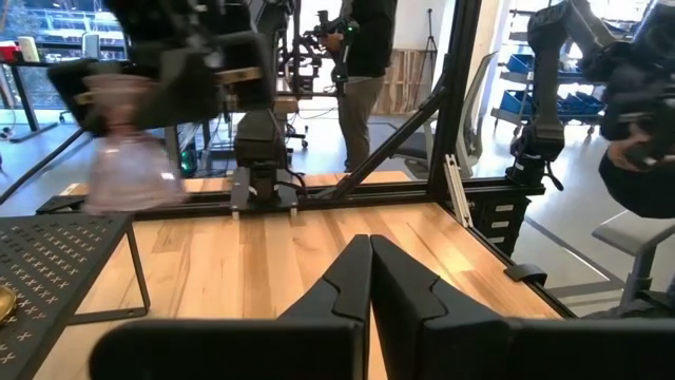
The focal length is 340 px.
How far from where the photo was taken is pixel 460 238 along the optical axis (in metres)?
0.64

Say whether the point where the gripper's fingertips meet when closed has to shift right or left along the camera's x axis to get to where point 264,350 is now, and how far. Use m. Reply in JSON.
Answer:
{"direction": "left", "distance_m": 0.018}

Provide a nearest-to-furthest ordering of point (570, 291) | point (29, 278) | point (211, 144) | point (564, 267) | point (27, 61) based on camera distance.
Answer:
point (29, 278) < point (570, 291) < point (564, 267) < point (211, 144) < point (27, 61)

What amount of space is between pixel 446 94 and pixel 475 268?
1.128 feet

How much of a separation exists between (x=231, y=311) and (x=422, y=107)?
0.52 metres

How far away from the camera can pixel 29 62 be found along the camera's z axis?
348.5 cm

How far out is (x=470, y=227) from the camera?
2.232 ft

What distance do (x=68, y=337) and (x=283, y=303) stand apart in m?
0.25

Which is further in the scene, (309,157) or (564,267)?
(309,157)

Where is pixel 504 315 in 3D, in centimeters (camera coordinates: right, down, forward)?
(22.4, 16.5, 46.1)

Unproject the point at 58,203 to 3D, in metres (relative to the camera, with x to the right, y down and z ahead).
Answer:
(-0.528, 0.018, 0.634)

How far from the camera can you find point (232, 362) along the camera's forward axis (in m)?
0.04

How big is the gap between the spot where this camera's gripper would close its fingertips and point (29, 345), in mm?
242

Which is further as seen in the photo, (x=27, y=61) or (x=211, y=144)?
(x=27, y=61)

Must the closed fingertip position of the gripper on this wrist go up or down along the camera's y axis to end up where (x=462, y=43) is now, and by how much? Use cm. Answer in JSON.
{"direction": "up", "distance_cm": 30.3}

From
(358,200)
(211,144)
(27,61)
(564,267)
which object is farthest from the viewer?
(27,61)

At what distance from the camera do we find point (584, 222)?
265.9 cm

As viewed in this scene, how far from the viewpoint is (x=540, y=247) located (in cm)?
233.2

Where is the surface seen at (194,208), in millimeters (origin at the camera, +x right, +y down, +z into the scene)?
(-283, 29, 663)

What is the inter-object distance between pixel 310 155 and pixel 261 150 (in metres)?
2.69

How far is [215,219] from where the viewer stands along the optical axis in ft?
2.18

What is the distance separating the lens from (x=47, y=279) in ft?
0.88

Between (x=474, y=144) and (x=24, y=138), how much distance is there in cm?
427.5

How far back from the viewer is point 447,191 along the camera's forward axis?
763 mm

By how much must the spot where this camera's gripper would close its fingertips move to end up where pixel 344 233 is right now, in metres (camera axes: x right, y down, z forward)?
(-0.002, 0.056, 0.530)

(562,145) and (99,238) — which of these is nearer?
(99,238)

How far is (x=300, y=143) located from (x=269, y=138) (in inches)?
122.76
